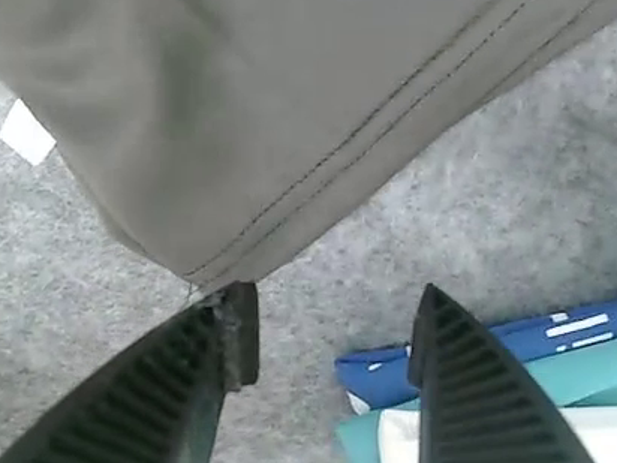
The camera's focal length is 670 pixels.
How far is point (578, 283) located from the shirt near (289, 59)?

Roughly 122 mm

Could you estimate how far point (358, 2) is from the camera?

Roughly 184 mm

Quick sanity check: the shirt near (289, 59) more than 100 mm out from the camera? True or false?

True

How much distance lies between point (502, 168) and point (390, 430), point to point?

Roughly 89 mm

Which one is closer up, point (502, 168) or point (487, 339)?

Point (487, 339)

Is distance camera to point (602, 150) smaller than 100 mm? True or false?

False

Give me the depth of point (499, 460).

Roughly 87 mm

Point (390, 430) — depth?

Roughly 215 mm

